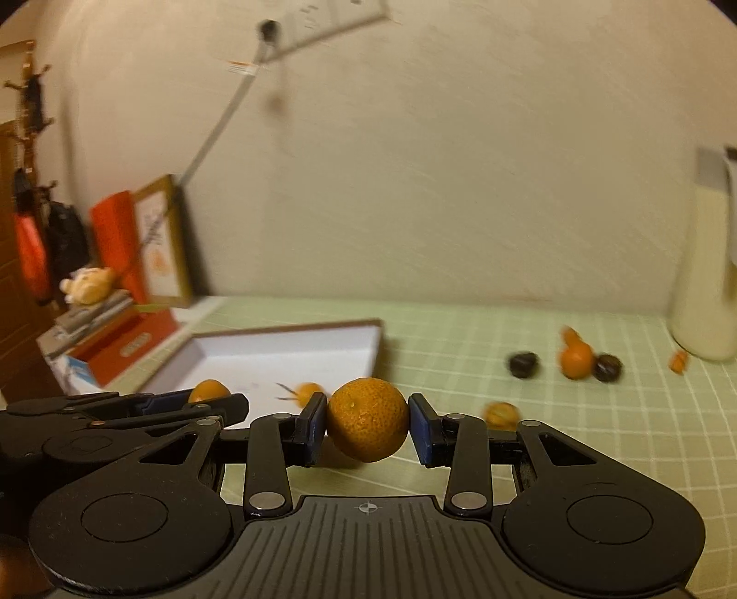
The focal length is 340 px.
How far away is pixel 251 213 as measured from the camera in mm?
666

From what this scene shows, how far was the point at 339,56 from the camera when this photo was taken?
0.440 meters

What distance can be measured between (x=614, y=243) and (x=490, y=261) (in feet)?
0.650

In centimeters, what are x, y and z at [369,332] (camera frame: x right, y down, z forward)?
(0.4, 2.2, 45.2)

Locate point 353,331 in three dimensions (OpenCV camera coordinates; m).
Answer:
(-0.017, 0.021, 0.458)

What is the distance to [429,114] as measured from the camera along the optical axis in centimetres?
43.7

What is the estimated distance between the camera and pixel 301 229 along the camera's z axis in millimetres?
631

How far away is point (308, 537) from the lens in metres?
0.048

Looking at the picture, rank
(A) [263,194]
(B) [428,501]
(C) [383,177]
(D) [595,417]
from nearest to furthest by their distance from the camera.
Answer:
(B) [428,501] → (D) [595,417] → (C) [383,177] → (A) [263,194]

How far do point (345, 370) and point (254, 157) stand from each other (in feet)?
1.491

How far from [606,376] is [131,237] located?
112.6 centimetres

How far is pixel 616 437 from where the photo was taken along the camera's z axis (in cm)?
24.6

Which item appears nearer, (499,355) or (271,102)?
(499,355)

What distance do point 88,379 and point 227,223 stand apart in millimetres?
454

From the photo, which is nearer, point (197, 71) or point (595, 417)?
point (595, 417)

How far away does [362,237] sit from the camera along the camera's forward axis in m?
0.584

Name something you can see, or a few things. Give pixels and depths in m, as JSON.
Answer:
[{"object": "rough-skinned mandarin", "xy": [367, 425], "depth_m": 0.120}, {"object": "green checked cloth", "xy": [599, 414], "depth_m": 0.276}, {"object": "box", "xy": [286, 352], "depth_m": 0.493}]

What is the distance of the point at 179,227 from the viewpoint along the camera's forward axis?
2.411 feet
